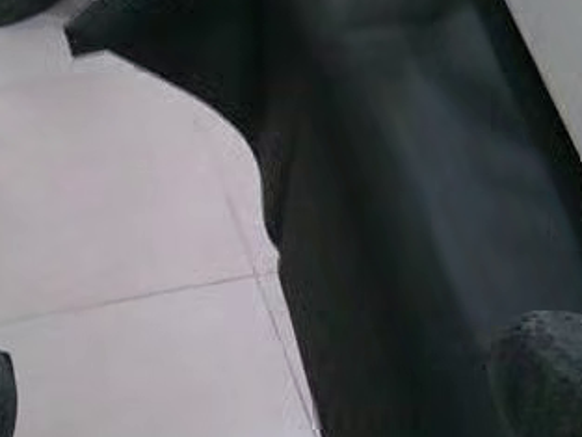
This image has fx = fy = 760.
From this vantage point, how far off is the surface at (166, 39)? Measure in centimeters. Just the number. 37.0
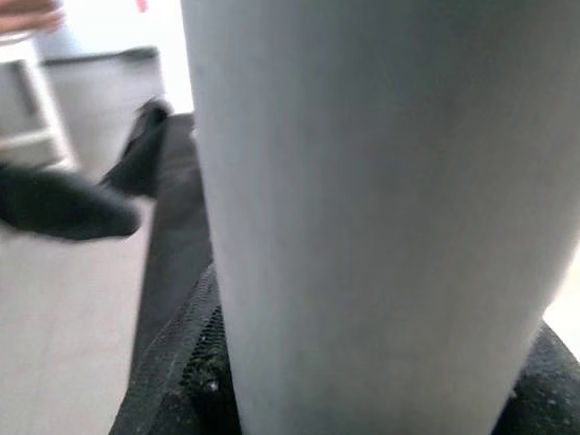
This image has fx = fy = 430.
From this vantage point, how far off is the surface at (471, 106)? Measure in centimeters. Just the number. 4.0
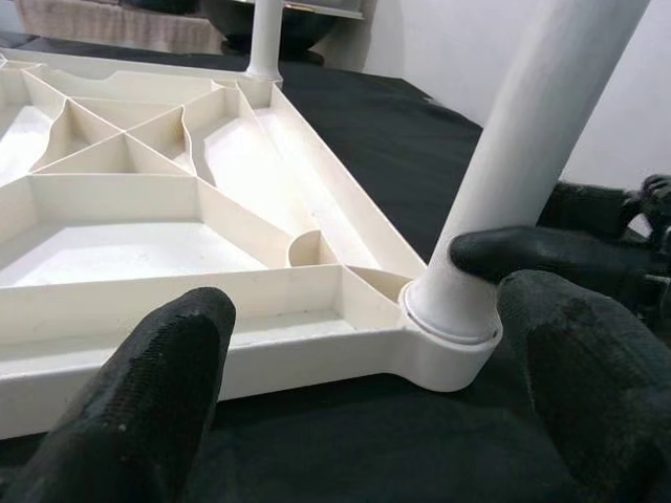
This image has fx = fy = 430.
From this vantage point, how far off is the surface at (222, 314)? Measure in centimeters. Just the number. 9.2
